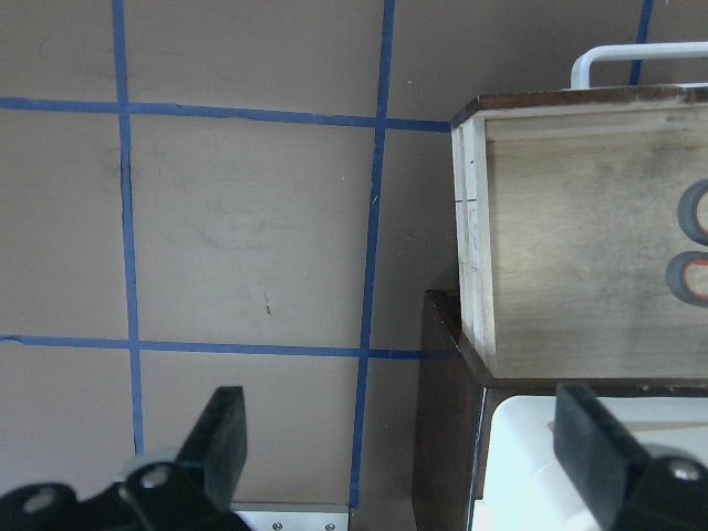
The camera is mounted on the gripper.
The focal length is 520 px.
**How much should the hand move in the plane normal to the approach direction to point right at the scissors? Reply in plain English.**
9.7 inches right and 0.6 inches up in the gripper's frame.

**Along the line the hand is pointing, how far ahead of the fingertips does the scissors lie? Reply in plain English.**
Approx. 10.5 inches.

